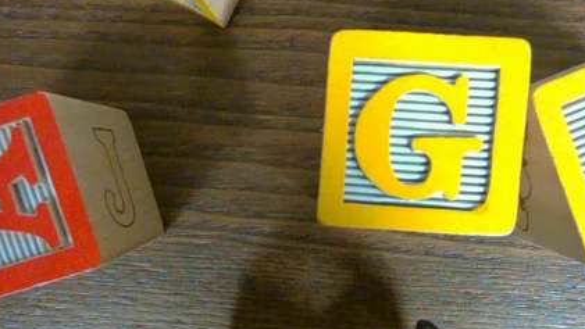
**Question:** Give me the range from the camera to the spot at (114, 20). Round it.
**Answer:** 10cm.

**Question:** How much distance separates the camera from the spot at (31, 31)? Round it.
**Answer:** 11cm.

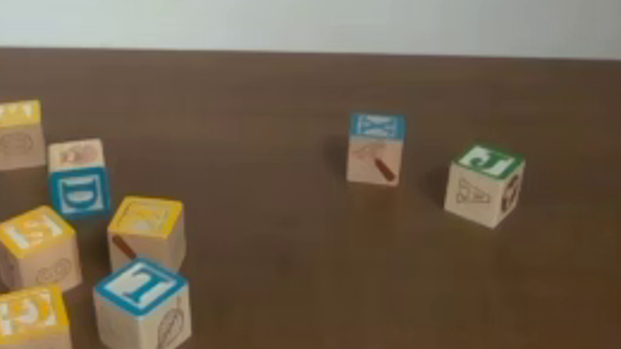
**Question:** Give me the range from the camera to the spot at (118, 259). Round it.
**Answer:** 37cm.

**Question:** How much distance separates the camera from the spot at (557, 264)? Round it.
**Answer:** 41cm.

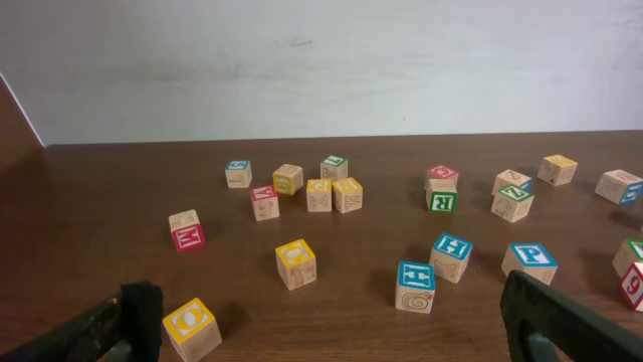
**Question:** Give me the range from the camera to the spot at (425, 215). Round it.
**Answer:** 40cm.

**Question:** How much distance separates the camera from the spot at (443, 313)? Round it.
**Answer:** 28cm.

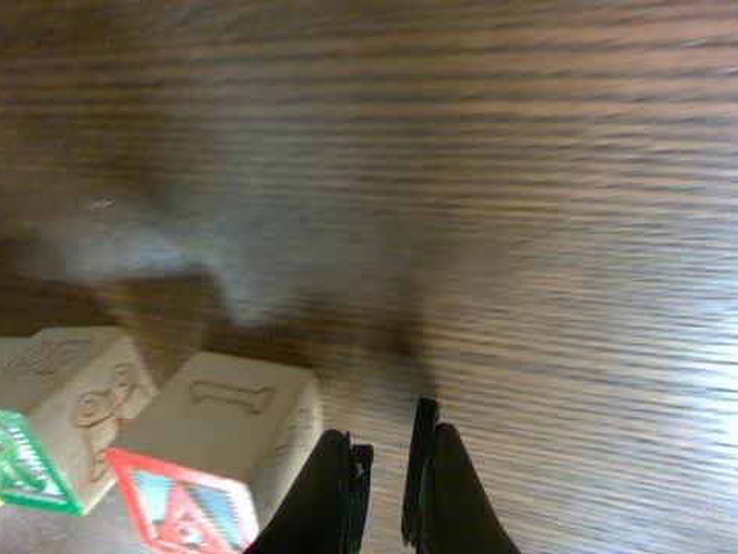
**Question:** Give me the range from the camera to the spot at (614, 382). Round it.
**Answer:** 9cm.

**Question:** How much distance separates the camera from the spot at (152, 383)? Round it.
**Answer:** 13cm.

